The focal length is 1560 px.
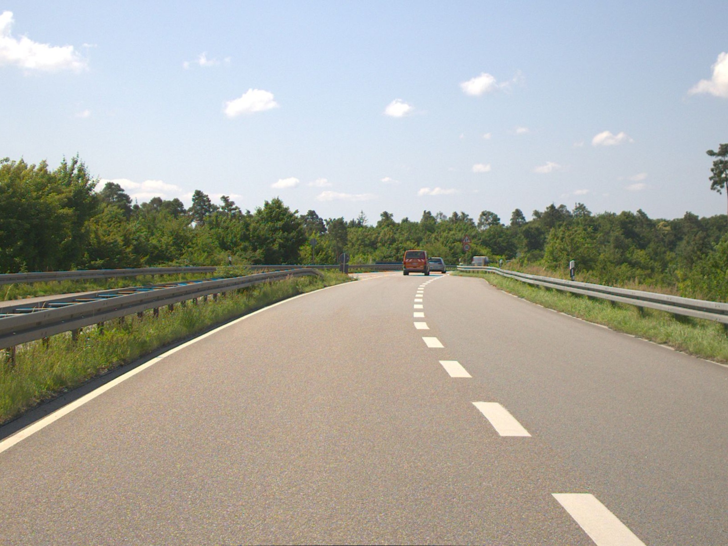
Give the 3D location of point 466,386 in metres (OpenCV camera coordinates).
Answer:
(1.16, 1.29, 17.79)

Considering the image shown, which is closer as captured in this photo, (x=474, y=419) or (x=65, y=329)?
(x=474, y=419)

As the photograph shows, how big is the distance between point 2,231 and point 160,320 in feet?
115

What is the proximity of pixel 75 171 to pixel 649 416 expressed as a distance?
51.2 m

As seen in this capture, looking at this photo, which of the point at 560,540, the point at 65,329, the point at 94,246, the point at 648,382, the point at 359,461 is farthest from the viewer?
the point at 94,246

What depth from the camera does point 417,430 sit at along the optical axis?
13460 millimetres

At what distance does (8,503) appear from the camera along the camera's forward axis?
30.8 ft

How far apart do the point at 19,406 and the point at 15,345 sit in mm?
1107

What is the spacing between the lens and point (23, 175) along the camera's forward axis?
6001 cm

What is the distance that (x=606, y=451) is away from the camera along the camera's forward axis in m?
12.2

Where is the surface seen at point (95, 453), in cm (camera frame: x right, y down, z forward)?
(-200, 134, 1164)

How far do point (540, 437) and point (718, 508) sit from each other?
11.5 feet

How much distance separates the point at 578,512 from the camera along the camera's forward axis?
9.26 metres

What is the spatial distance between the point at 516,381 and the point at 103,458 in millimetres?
8209

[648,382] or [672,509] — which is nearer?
[672,509]

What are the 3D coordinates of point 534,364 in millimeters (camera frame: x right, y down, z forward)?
(2329, 1240, 21283)

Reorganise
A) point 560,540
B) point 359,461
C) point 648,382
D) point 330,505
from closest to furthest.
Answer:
point 560,540 < point 330,505 < point 359,461 < point 648,382

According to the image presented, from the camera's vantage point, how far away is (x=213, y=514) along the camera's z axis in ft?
29.8

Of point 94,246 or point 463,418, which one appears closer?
point 463,418

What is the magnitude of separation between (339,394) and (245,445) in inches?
174

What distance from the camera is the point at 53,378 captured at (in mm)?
15825

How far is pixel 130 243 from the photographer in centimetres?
7921

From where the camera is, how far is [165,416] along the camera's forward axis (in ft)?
47.0
